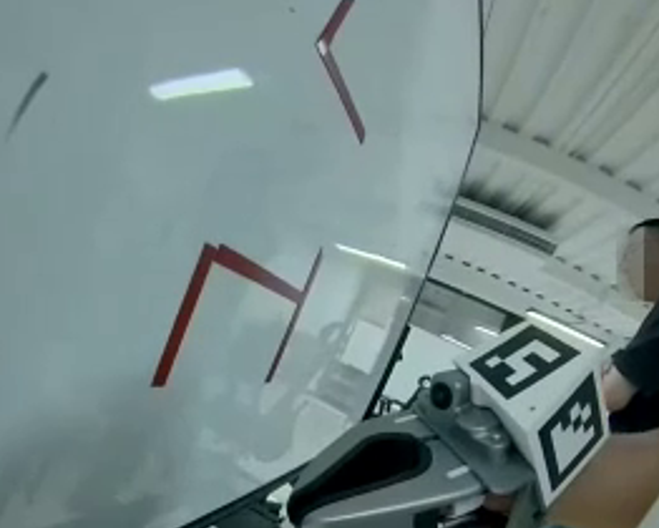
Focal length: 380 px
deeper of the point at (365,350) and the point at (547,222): The point at (547,222)
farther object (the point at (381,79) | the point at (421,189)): The point at (421,189)
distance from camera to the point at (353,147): 32.8 centimetres
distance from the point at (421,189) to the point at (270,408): 42.1 centimetres
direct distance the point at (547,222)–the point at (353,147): 415.0 centimetres
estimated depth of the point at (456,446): 21.3 centimetres
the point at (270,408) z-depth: 33.4 centimetres
